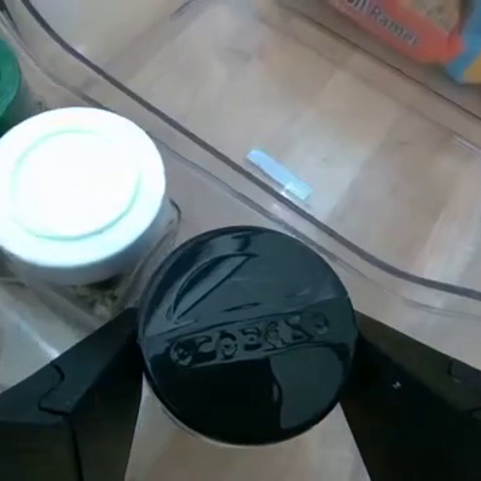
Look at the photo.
**Question:** Which side of the white-lidded jar, right or left from the camera's view, can a gripper come in from sideways with no risk of bumping the black lid?
**Answer:** Left.

**Question:** A tight bounding box around the white-lidded jar must grow to also include the black lid. Which side edge has to be pushed outward, the right or left one?
**Answer:** Right.

